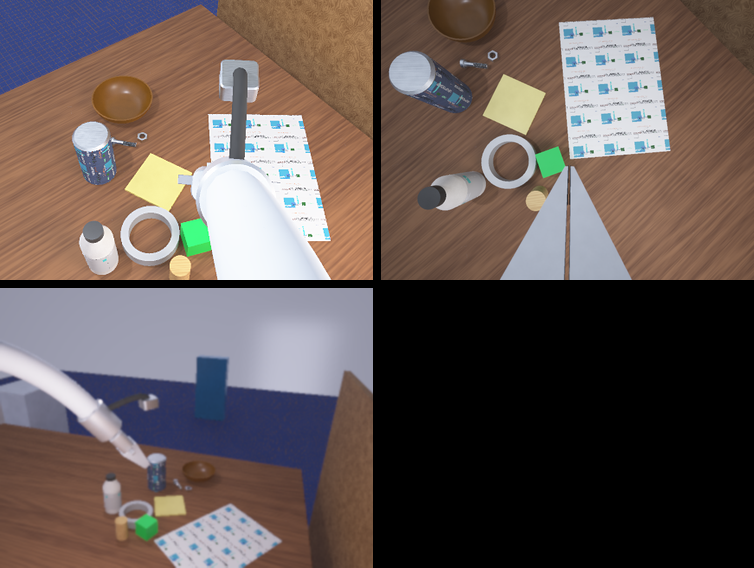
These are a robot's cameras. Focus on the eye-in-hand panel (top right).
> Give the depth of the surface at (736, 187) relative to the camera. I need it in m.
approx. 0.392 m
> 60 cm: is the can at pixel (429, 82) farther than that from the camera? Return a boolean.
false
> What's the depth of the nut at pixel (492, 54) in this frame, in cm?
approx. 39.7 cm
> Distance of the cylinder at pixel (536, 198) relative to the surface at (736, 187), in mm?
approx. 408 mm
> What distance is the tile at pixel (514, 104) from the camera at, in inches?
approx. 15.3 in
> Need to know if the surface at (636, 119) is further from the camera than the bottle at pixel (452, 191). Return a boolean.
true
